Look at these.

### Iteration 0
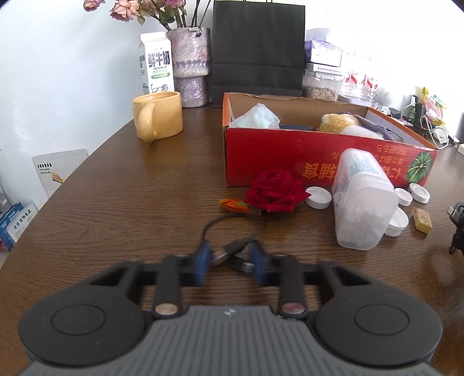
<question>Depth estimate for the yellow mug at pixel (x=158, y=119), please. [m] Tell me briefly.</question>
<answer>Somewhere near 0.347 m.</answer>
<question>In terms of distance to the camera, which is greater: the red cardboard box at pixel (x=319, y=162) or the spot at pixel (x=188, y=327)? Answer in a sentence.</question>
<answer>I'd go with the red cardboard box at pixel (x=319, y=162).</answer>

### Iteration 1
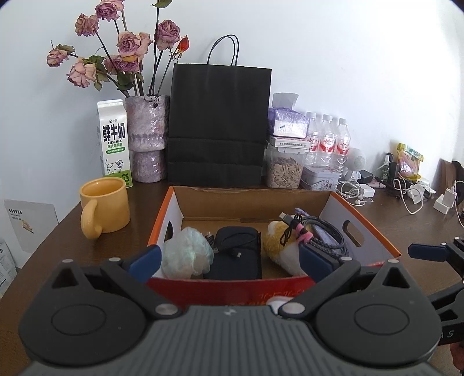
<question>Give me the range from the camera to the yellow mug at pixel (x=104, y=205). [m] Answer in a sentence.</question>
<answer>Its depth is about 0.320 m.</answer>
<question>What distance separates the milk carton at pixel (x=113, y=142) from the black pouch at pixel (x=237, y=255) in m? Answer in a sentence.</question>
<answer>I'd say 0.405 m.</answer>
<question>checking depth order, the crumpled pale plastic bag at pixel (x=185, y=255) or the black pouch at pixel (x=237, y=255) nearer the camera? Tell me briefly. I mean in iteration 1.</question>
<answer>Closer: the crumpled pale plastic bag</answer>
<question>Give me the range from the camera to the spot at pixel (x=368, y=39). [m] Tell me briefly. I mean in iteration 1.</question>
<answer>Around 0.515 m.</answer>
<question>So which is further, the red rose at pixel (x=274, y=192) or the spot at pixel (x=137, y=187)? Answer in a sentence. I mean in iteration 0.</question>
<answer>The spot at pixel (x=137, y=187) lies farther out.</answer>
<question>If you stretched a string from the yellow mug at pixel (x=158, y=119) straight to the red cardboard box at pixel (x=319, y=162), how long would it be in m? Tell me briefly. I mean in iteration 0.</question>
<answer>Approximately 0.273 m.</answer>
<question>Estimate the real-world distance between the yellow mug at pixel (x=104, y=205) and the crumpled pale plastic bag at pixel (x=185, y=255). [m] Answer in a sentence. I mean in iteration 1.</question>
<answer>They're about 0.191 m apart.</answer>
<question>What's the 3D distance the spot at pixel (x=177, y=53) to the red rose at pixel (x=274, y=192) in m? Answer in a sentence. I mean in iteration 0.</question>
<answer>I'd say 0.495 m.</answer>
